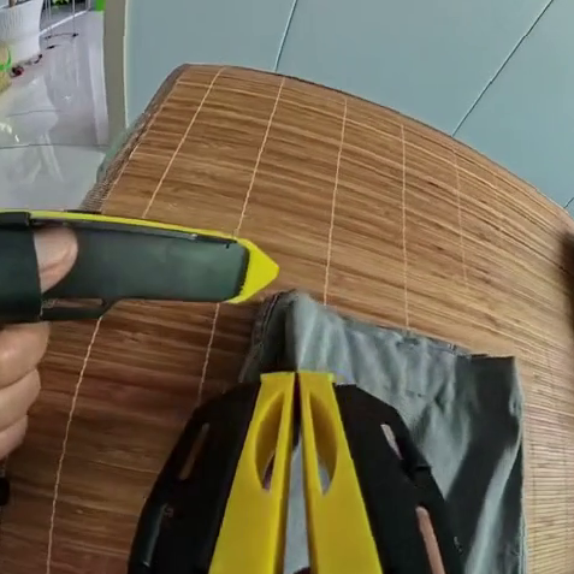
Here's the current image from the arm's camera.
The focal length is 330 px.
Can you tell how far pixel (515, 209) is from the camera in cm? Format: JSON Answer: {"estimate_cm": 38.0}
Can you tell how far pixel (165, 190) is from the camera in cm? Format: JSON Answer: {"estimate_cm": 25.1}
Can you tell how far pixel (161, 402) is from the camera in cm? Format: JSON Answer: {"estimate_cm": 16.8}
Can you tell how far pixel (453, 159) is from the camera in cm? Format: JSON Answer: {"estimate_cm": 37.9}
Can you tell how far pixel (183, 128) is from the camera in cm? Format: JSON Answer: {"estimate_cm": 29.2}
